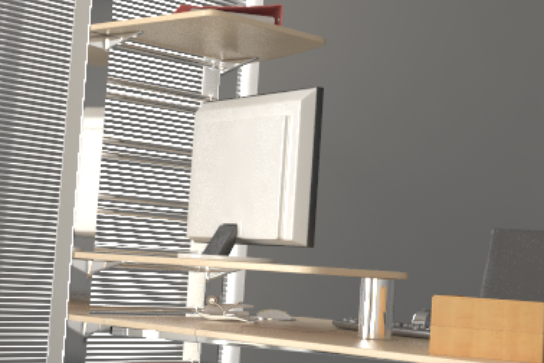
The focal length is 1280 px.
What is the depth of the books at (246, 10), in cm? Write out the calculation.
Endpoints: (176, 12), (282, 13)
Physical size ≈ 28.1 cm
Size in the image = √((282 − 176)² + (13 − 12)²) = 106 px
Distance = focal length × physical size ÷ size in the image = 1280 × 28.1 ÷ 106 = 339.3 cm
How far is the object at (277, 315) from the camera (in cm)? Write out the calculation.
Endpoints: (254, 316), (292, 317)
Physical size ≈ 11.1 cm
Size in the image = √((292 − 254)² + (317 − 316)²) = 38 px
Distance = focal length × physical size ÷ size in the image = 1280 × 11.1 ÷ 38 = 373.9 cm
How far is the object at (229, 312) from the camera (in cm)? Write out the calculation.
Endpoints: (200, 310), (252, 314)
Physical size ≈ 14.4 cm
Size in the image = √((252 − 200)² + (314 − 310)²) = 52 px
Distance = focal length × physical size ÷ size in the image = 1280 × 14.4 ÷ 52 = 354.5 cm
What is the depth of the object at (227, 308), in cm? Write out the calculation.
Endpoints: (196, 308), (257, 318)
Physical size ≈ 16.4 cm
Size in the image = √((257 − 196)² + (318 − 308)²) = 62 px
Distance = focal length × physical size ÷ size in the image = 1280 × 16.4 ÷ 62 = 338.6 cm
